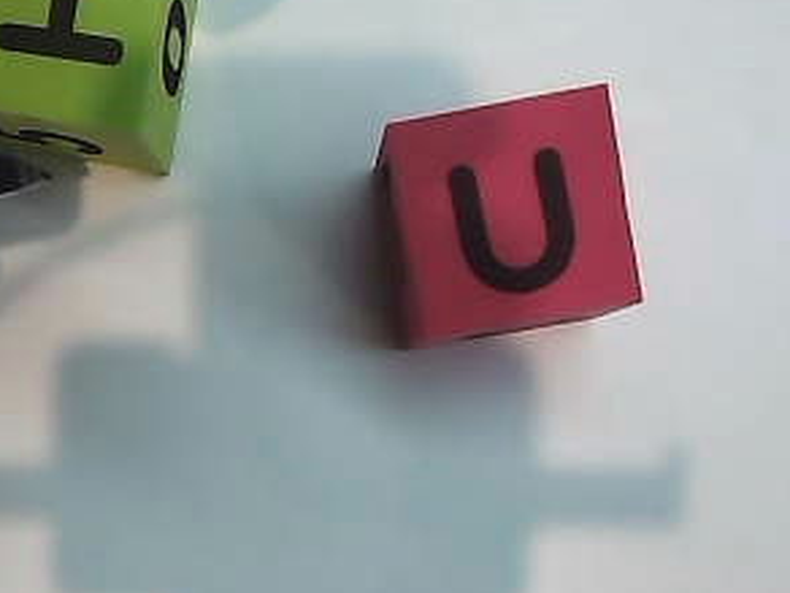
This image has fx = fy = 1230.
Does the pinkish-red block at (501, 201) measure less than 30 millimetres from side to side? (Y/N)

N

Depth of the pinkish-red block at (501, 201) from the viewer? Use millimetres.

Approximately 278 millimetres.

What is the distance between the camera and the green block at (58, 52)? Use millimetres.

The depth is 285 millimetres.

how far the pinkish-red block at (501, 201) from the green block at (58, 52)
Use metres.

Roughly 0.108 metres.

